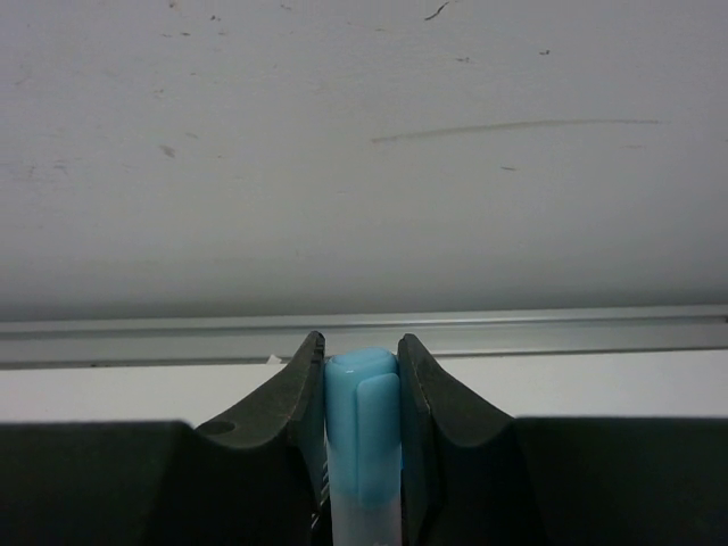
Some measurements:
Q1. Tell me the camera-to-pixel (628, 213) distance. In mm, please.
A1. Approx. 321mm

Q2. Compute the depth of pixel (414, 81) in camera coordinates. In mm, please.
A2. Approx. 250mm

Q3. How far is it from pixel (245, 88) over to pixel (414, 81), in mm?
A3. Approx. 96mm

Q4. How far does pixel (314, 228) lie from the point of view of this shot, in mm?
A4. Approx. 330mm

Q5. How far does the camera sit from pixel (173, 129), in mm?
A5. Approx. 271mm

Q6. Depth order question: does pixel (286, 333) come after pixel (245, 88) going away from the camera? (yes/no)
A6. Yes

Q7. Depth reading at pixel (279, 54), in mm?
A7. Approx. 239mm

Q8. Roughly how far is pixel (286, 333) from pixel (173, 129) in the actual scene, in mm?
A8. Approx. 180mm

